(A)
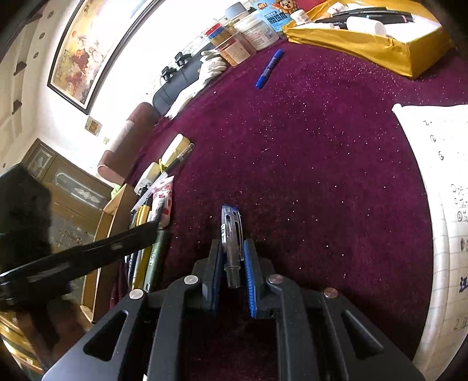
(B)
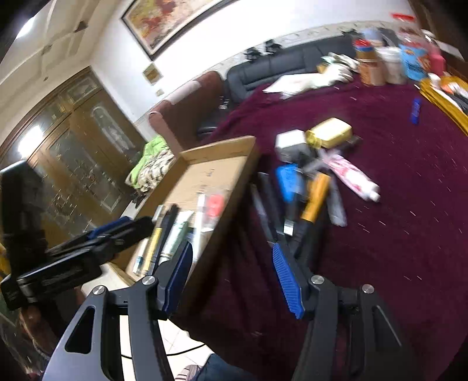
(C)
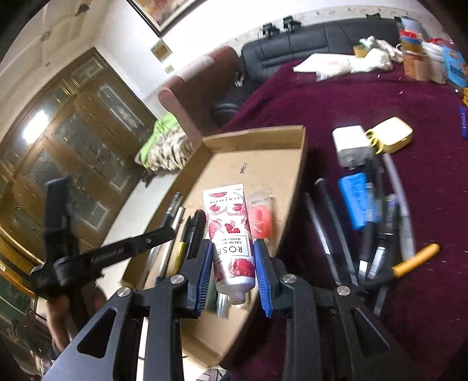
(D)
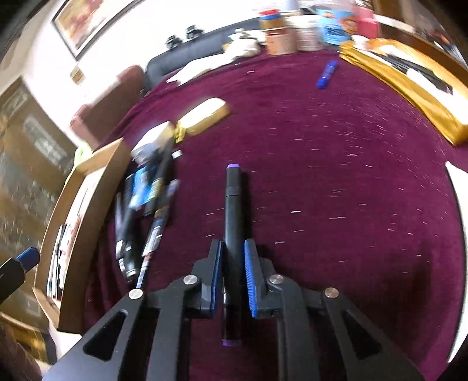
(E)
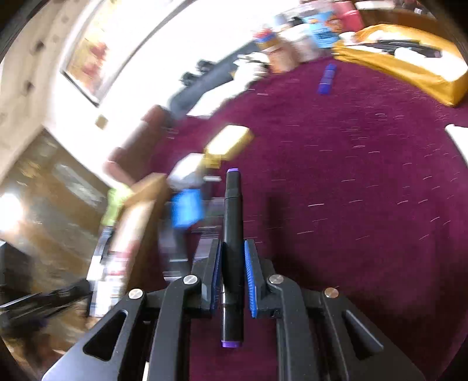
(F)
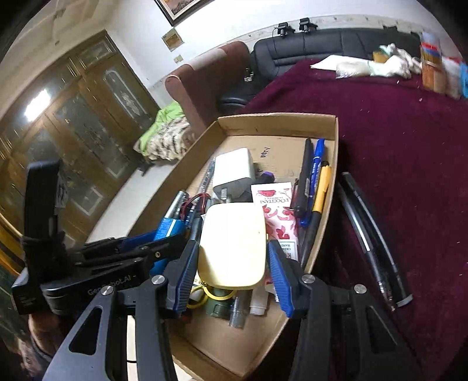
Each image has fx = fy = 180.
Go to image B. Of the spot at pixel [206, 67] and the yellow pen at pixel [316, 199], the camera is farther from the spot at pixel [206, 67].
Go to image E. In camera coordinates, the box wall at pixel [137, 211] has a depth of 0.385 meters.
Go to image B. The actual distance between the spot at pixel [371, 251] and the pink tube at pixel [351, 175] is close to 0.096 meters.
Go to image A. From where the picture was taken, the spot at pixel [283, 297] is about 0.064 meters away.
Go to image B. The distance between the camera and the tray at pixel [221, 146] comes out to 0.351 meters.
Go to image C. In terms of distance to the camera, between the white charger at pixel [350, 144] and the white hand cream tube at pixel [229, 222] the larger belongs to the white charger.
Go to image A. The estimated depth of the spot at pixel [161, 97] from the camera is 1.484 meters.
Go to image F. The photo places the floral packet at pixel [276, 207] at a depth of 0.153 meters.
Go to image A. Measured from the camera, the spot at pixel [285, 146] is 0.151 meters away.
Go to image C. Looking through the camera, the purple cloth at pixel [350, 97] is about 0.276 meters away.
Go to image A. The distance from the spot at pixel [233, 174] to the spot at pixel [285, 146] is 0.060 meters.
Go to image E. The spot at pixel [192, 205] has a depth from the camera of 0.244 meters.
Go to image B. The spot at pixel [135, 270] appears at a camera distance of 0.258 meters.
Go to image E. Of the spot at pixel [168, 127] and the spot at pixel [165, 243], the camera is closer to the spot at pixel [165, 243].
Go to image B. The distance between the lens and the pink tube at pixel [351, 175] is 0.185 meters.
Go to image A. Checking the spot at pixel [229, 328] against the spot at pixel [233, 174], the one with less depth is the spot at pixel [229, 328].
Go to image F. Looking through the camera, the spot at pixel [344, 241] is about 0.132 meters away.
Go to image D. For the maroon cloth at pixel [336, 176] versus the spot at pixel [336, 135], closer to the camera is the maroon cloth at pixel [336, 176].
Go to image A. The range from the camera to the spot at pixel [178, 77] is 1.337 meters.
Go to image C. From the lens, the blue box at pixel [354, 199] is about 0.158 meters away.
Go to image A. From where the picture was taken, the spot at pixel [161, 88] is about 1.482 meters away.
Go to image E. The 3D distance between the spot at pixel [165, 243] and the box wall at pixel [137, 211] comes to 0.196 meters.
